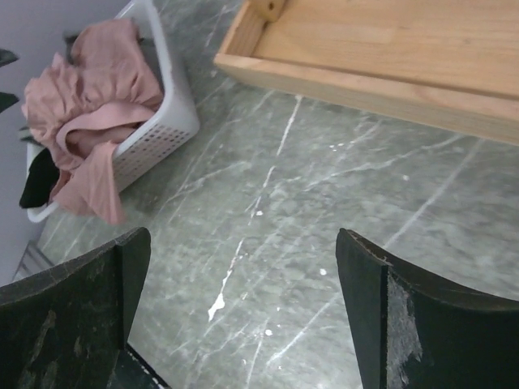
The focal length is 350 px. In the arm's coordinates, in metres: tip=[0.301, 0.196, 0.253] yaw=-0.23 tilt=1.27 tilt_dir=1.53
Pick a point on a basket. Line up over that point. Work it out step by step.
Basket: at (172, 126)
Where the gripper would land: (387, 283)
Offset right in the picture: about -0.248 m
Offset up in the picture: about 0.221 m
Picture right, in the arm's axes = (cos(yaw), sin(yaw)) = (cos(-0.23), sin(-0.23)) = (0.974, -0.228)
Picture up, in the arm's axes = (-sin(yaw), cos(yaw)) = (0.228, 0.974)
Move = offset right * picture right + offset up * picture up = -0.248 * (0.974, -0.228) + 0.221 * (0.228, 0.974) = (-0.191, 0.272) m
New position = tip + move = (0.301, 0.196) + (-0.191, 0.272) = (0.110, 0.468) m
Distance to move = sqrt((-0.191)^2 + 0.272^2) = 0.332 m
Lined up before moving (within 0.02 m)? 0.332 >= 0.02, so no
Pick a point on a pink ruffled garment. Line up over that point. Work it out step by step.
Pink ruffled garment: at (91, 99)
Where the gripper would land: (387, 283)
Offset right in the picture: about -0.330 m
Offset up in the picture: about 0.252 m
Picture right, in the arm's axes = (cos(yaw), sin(yaw)) = (cos(-0.23), sin(-0.23)) = (0.974, -0.228)
Picture up, in the arm's axes = (-sin(yaw), cos(yaw)) = (0.228, 0.974)
Move = offset right * picture right + offset up * picture up = -0.330 * (0.974, -0.228) + 0.252 * (0.228, 0.974) = (-0.264, 0.321) m
New position = tip + move = (0.301, 0.196) + (-0.264, 0.321) = (0.037, 0.517) m
Distance to move = sqrt((-0.264)^2 + 0.321^2) = 0.416 m
Lined up before moving (within 0.02 m)? 0.416 >= 0.02, so no
